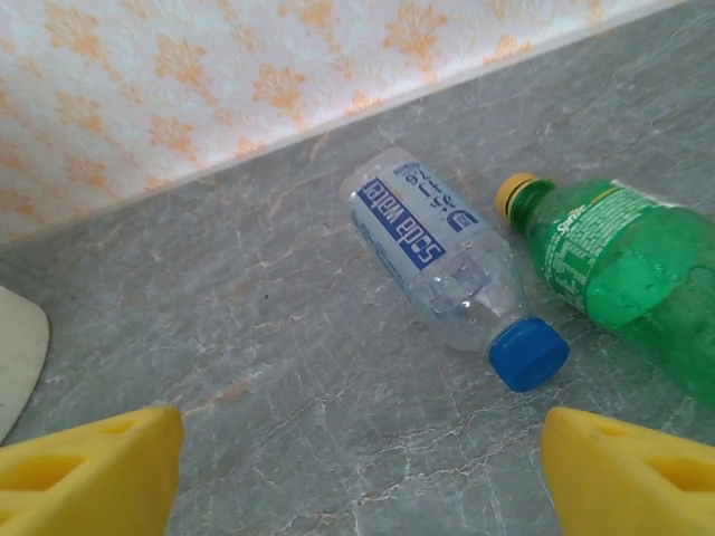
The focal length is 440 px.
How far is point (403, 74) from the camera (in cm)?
41.3
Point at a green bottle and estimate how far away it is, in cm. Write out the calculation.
Location: (626, 261)
Opposite edges: (590, 318), (674, 204)
Apparent size = sqrt((674 - 590)^2 + (318 - 204)^2) = 142 px
True size ≈ 5.7 cm
Distance from the camera = focal length * true size / apparent size = 440 * 5.7 / 142 = 17.7 cm
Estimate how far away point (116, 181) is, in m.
0.54
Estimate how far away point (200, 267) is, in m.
0.39
